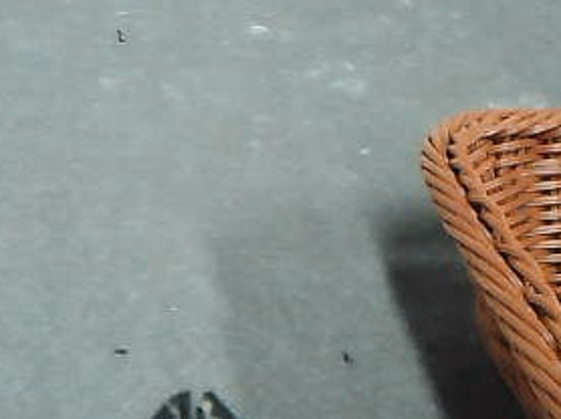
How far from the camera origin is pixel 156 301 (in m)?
0.312

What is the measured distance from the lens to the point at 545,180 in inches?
12.38

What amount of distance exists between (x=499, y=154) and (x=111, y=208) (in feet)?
0.480

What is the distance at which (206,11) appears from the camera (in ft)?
1.738

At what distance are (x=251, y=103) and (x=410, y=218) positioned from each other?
0.110m

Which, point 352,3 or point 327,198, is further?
point 352,3

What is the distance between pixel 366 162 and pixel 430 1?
0.205 meters

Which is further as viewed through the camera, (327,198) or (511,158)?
(327,198)

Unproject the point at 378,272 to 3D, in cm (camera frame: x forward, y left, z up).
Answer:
(33.7, -3.5, -2.3)

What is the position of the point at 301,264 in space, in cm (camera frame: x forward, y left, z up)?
(33.8, -0.8, -2.0)

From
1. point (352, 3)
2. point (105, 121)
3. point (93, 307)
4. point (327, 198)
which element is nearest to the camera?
point (93, 307)

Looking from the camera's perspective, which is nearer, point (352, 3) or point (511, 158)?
point (511, 158)

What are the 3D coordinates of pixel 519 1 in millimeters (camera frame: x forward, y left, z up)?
(581, -144, 127)

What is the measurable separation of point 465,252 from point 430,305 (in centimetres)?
7.6

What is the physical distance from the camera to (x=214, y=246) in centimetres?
34.1

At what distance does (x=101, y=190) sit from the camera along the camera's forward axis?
0.365 meters

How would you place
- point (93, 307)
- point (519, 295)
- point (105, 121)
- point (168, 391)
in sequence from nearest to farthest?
point (519, 295) → point (168, 391) → point (93, 307) → point (105, 121)

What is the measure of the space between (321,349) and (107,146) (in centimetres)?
14.9

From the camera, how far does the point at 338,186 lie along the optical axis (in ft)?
1.262

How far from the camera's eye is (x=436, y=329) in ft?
1.030

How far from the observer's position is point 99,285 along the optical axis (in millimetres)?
316

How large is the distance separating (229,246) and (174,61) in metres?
0.163

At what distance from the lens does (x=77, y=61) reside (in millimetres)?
460
